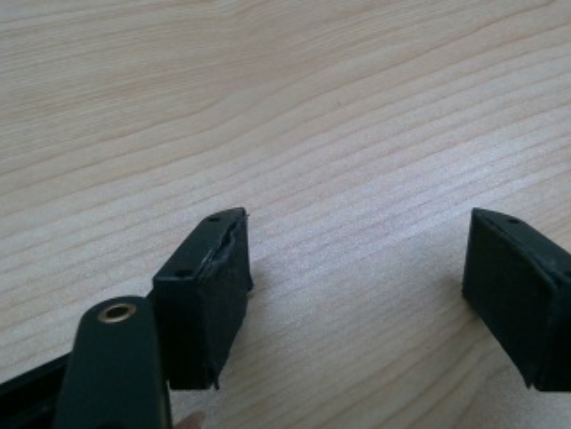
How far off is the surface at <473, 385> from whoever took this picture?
9.2 cm.
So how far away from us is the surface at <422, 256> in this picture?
11.0 cm.
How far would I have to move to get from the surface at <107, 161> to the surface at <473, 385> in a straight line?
13.0 cm.
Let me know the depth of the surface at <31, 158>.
14.0 cm.
